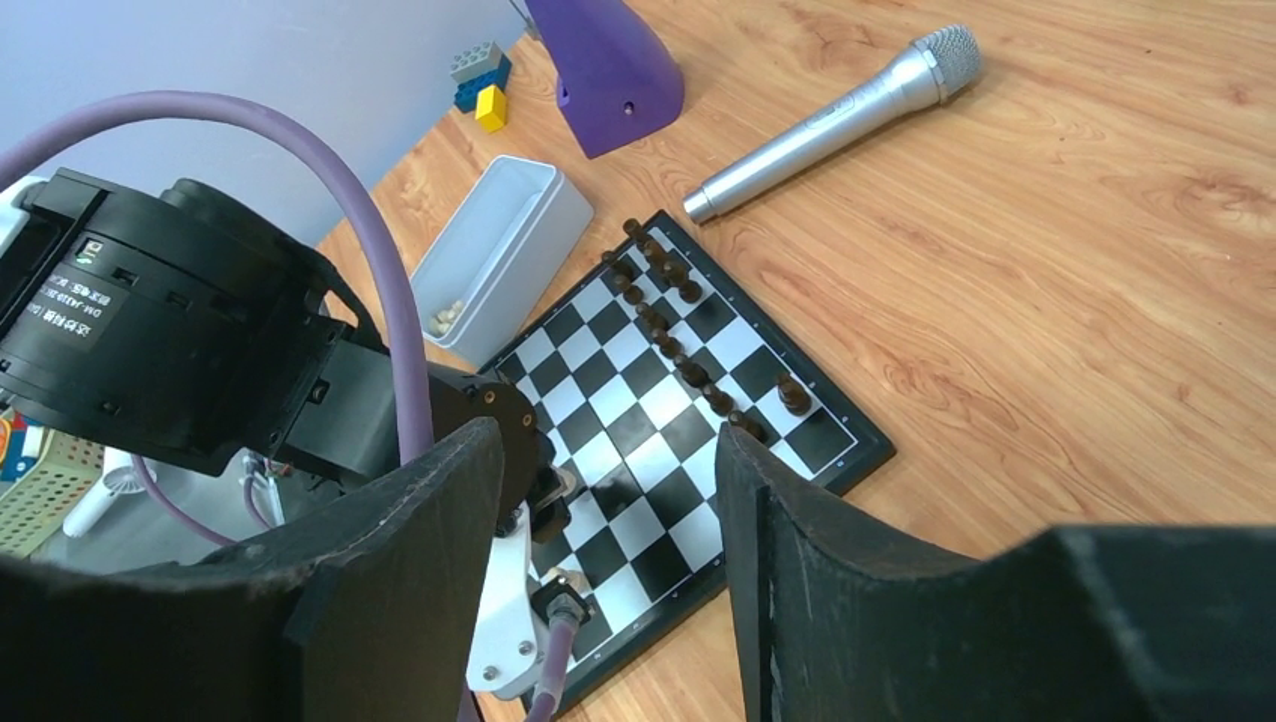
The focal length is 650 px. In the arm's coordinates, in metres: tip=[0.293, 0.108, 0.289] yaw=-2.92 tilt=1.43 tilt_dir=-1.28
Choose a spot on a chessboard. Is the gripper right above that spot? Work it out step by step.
Chessboard: pixel (631, 424)
Going straight down, the gripper lands at: (839, 612)
Error right in the picture: about -0.123 m
Error up in the picture: about 0.134 m
Picture right, in the arm's axes = (cos(yaw), sin(yaw)) = (cos(-2.92), sin(-2.92)) = (-0.976, -0.220)
Picture up, in the arm's axes = (-sin(yaw), cos(yaw)) = (0.220, -0.976)
Move = error right * picture right + error up * picture up = -0.123 * (-0.976, -0.220) + 0.134 * (0.220, -0.976) = (0.150, -0.104) m
Goal = tip + move = (0.293, 0.108) + (0.150, -0.104) = (0.443, 0.004) m
Length of the move = sqrt(0.150^2 + (-0.104)^2) = 0.183 m
Lined up (within 0.02 m)? 0.183 >= 0.02, so no
